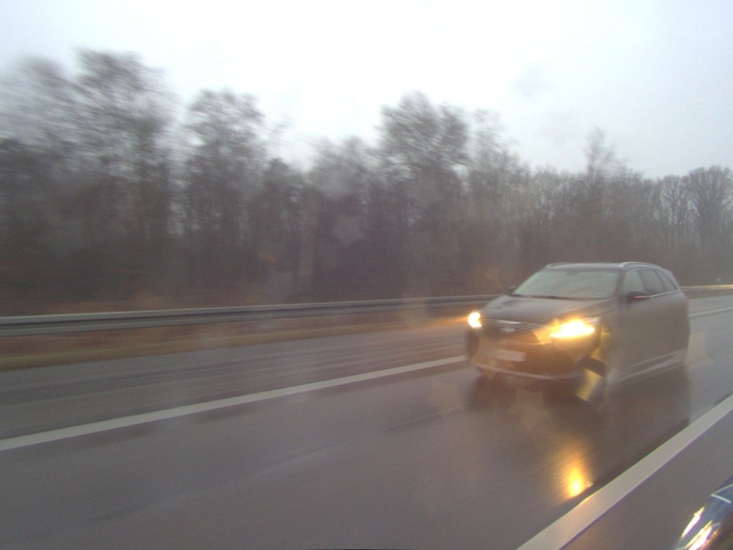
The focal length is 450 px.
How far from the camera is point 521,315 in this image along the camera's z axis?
5945mm

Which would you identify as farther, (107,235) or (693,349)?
(107,235)

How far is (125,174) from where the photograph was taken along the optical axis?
4636 centimetres

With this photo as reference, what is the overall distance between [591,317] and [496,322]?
117 centimetres

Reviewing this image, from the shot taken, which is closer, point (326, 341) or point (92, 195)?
point (326, 341)

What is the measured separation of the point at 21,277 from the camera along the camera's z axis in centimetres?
3244

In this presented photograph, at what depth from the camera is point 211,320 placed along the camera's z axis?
31.2 feet

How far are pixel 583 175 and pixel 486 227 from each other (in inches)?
423

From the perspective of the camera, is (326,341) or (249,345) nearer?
(249,345)

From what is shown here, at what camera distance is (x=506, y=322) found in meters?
6.16

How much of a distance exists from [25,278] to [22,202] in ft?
17.2

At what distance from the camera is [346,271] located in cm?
1956

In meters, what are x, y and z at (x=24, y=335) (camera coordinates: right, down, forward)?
(-5.64, 0.96, 7.45)

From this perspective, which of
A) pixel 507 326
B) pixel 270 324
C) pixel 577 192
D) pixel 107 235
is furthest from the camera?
pixel 107 235

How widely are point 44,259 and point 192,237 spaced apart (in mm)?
24282

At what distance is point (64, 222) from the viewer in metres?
32.1

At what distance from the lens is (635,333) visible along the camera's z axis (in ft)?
19.9

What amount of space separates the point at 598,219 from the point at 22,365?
49011 mm

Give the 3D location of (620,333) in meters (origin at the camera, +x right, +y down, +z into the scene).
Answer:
(3.34, 0.74, 6.02)

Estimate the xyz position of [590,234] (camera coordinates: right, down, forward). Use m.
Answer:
(22.60, -3.89, 46.21)

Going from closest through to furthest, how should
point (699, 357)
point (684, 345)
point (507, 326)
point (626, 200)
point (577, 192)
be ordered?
point (507, 326) < point (684, 345) < point (699, 357) < point (626, 200) < point (577, 192)

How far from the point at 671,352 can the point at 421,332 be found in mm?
5607

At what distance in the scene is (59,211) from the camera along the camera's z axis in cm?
3386
